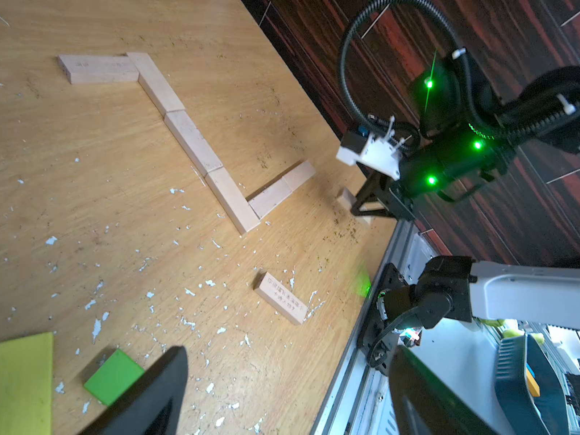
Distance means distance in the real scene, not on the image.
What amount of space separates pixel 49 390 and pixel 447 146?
0.422 metres

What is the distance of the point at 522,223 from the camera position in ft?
1.823

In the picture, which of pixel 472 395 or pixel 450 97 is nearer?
pixel 450 97

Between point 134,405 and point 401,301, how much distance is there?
0.404m

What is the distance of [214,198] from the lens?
1.061 feet

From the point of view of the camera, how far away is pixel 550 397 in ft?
2.054

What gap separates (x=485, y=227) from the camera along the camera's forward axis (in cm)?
59.7

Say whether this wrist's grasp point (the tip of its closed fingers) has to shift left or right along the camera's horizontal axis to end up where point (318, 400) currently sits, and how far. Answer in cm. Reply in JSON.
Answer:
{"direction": "right", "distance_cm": 3.8}

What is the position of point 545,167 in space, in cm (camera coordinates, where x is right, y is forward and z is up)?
(50.2, 49.7, 9.2)

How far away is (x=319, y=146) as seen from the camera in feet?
1.788

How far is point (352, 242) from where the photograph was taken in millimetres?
476

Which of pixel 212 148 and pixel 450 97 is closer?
pixel 450 97

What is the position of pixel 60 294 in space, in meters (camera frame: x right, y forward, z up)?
(-0.190, 0.195, -0.060)

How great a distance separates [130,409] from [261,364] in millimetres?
240

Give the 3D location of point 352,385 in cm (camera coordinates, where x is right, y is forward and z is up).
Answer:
(8.6, 34.0, -21.8)

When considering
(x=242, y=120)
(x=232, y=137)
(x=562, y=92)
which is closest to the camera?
(x=562, y=92)

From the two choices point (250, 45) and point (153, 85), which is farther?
point (250, 45)

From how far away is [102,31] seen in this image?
31.9 centimetres

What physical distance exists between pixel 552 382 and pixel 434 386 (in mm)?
917

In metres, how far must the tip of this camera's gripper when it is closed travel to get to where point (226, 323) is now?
0.197

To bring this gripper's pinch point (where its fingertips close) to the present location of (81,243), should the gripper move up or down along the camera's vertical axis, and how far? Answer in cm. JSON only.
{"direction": "up", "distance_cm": 2.9}

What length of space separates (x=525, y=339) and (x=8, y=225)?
948mm

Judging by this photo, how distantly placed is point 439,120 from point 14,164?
1.419 ft

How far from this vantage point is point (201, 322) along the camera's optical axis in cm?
25.3

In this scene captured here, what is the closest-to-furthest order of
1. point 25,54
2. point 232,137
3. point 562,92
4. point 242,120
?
point 562,92 < point 25,54 < point 232,137 < point 242,120

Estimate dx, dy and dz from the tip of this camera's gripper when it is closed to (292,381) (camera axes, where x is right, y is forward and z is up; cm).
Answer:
(0.6, 19.6, -13.3)

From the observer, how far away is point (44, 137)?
9.08 inches
